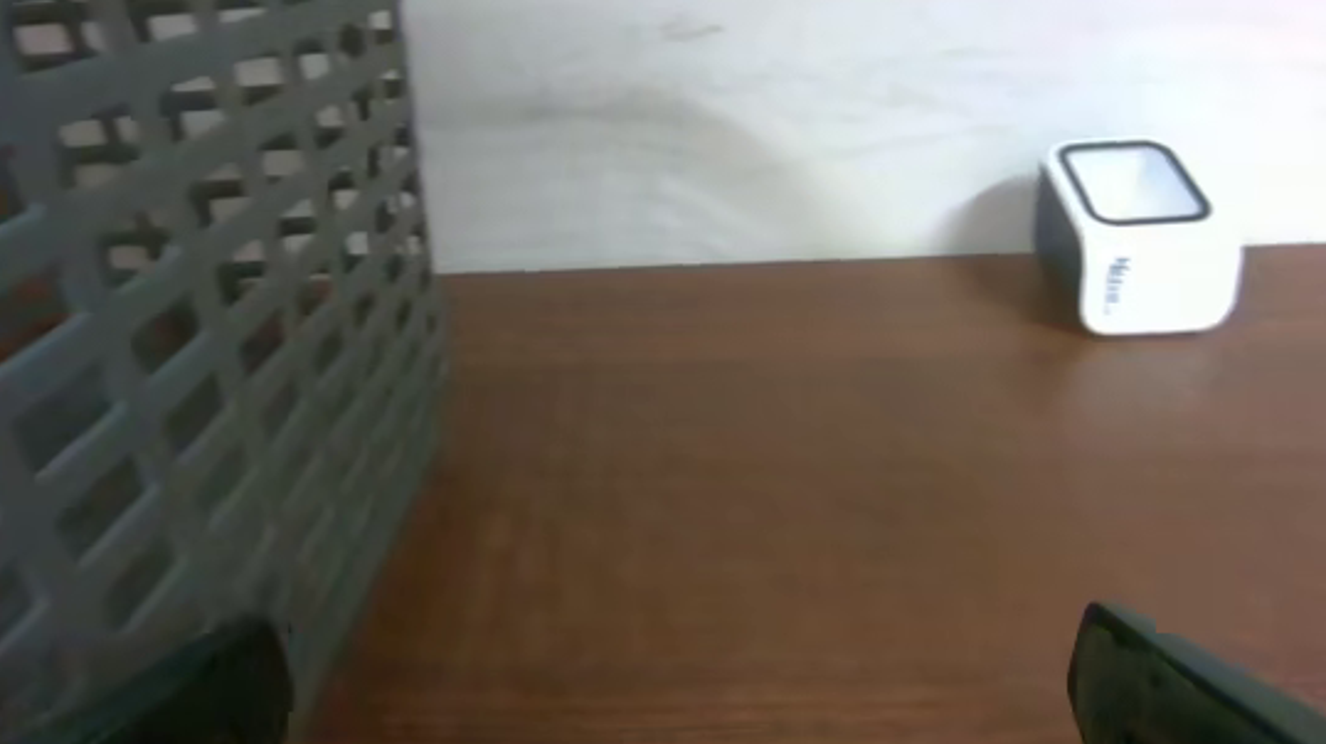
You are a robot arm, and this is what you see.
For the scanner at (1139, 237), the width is 5 inches.
